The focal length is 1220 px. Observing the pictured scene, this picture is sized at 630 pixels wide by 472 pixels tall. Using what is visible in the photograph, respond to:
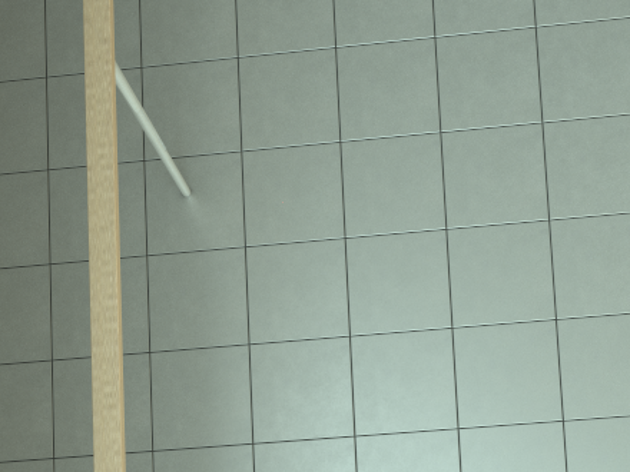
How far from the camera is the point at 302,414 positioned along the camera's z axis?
12.6 feet

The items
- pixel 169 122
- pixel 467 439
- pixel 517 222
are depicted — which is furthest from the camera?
pixel 169 122

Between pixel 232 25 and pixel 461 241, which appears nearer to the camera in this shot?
pixel 461 241

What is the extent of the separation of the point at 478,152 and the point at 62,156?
137 cm

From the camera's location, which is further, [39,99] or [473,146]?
[39,99]

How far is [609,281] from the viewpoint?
3844mm

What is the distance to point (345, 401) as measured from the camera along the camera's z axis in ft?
12.5

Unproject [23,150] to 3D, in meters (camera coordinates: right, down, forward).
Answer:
(-0.96, -0.25, 4.32)

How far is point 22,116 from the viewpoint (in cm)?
437

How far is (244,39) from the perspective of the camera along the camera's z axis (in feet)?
14.3

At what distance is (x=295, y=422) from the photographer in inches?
150

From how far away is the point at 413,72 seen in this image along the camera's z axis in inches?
166

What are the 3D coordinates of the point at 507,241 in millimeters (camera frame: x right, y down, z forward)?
(604, 17, 3944)

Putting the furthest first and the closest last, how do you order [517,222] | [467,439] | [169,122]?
[169,122], [517,222], [467,439]

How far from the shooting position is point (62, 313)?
408 centimetres

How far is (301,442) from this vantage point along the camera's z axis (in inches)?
149

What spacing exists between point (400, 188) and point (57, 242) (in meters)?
1.13

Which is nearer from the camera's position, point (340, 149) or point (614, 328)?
point (614, 328)

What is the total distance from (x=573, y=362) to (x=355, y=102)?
3.66 ft

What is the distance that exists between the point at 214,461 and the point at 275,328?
47cm

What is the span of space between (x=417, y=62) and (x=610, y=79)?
0.62 m

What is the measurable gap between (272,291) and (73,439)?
2.60 feet

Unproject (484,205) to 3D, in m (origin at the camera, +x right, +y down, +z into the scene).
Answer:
(0.54, -0.09, 4.00)
